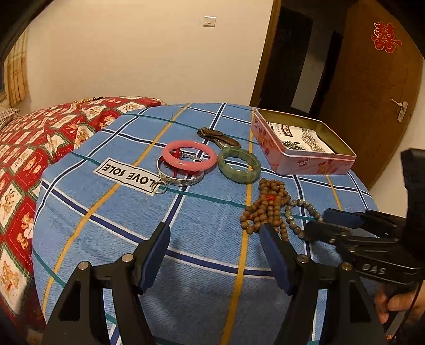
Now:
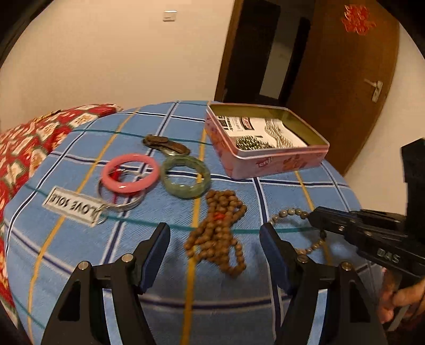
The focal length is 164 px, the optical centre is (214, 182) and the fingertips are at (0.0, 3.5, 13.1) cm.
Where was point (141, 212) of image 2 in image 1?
[200, 189]
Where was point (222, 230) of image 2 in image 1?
[274, 208]
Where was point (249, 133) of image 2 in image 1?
[288, 139]
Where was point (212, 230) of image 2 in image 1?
[266, 207]
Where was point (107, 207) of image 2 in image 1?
[166, 181]
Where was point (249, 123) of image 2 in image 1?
[288, 131]
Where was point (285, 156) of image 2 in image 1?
[321, 160]
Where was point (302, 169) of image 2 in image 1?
[332, 174]
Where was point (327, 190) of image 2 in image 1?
[352, 194]
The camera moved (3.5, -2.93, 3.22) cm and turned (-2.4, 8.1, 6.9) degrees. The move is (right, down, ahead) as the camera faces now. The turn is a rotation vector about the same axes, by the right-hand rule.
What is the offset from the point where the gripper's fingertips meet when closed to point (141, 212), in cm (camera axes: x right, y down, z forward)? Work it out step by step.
Same point in image 1: (200, 189)
Lens distortion: too large to triangulate
Depth ~ 16.1 cm
Right of the camera ~ -7.8 cm
Down from the camera ~ 3.2 cm
From the fingertips = (right, down, depth) - fingertips = (-7.8, 3.2, 16.1) - (0.0, 3.5, 13.1) = (-7.8, -0.3, 3.0) cm
Would the fingertips close on that exact spot? no
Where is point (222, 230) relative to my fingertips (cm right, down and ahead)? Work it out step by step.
Same point in image 1: (274, 208)
Lens distortion: small
Corrected for the turn = (274, 208) rotated by (2.4, -8.1, -6.9) degrees = (251, 194)
Shift in y = 194 - 230 = -36 px
Pixels from centre = 194 - 182 = 12 px
Depth = (focal length * move down - pixels from centre * move ahead) / shift = (164 * (-2.93) - 12 * 3.22) / (-36) = (-480.52 - 38.64) / (-36) = -519.16 / (-36) = 14.4 cm
Right of the camera = (x - centre x) * depth / focal length = (222 - 214) * 14.4 / 164 = 0.7 cm
Down from the camera = (y - centre y) * depth / focal length = (230 - 182) * 14.4 / 164 = 4.2 cm
From the fingertips = (right, down, depth) - fingertips = (0.7, 4.2, 14.4) - (0.0, 3.5, 13.1) = (0.7, 0.7, 1.3) cm
Would the fingertips close on that exact spot? maybe
